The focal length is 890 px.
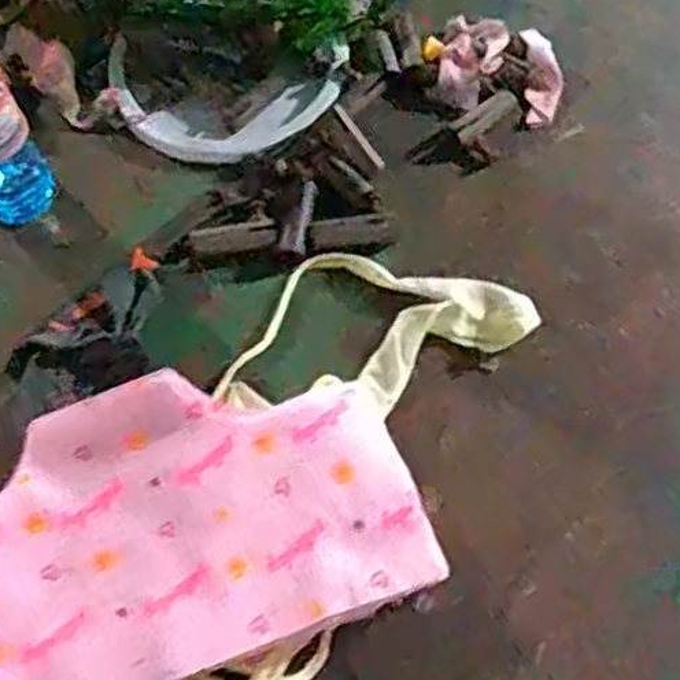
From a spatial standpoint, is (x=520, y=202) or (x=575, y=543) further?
(x=520, y=202)

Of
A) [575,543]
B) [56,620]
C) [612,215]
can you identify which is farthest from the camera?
[612,215]

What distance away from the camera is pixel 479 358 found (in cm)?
62.5

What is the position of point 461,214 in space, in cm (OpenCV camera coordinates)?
(8.9, -9.5, 66.6)

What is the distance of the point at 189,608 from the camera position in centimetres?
53.4

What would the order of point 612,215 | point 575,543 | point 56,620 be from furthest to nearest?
point 612,215, point 575,543, point 56,620

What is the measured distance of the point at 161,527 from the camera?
1.809 feet

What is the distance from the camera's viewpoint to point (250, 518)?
21.68 inches

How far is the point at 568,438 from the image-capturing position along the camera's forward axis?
0.611 m

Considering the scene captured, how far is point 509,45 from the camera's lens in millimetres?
705

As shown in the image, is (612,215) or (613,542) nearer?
(613,542)

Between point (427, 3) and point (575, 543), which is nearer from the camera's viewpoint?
point (575, 543)

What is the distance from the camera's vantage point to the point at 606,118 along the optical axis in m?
0.707

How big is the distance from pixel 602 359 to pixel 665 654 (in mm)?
179

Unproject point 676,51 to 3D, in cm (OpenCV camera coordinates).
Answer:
(27.8, -24.1, 73.5)

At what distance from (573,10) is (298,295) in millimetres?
353

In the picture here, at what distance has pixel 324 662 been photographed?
0.553 metres

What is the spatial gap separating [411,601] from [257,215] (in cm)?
28.2

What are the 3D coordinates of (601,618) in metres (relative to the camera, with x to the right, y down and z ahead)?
(0.152, 0.161, 0.570)

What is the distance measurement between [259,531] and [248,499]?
0.019 m

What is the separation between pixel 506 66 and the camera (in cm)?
70.1

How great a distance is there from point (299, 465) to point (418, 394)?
0.104 metres

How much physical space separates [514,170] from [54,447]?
392 mm
